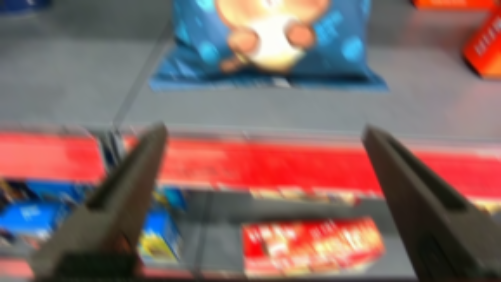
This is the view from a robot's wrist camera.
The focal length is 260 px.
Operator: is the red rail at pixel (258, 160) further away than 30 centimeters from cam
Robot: No
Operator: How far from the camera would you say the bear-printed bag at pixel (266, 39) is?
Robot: 19.9 centimeters
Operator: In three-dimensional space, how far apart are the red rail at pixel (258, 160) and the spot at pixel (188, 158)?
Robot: 5.5 centimeters
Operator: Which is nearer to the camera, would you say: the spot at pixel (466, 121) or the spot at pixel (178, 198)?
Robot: The spot at pixel (466, 121)
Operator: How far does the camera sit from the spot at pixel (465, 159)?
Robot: 18.7 centimeters
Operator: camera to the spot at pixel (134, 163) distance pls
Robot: 9.2 centimeters
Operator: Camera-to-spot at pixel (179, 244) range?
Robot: 49.9 centimeters
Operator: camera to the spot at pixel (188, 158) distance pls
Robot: 20.3 centimeters
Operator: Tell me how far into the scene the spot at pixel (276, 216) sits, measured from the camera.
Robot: 54.0 centimeters
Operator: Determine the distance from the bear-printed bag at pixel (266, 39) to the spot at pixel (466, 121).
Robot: 17.2 centimeters
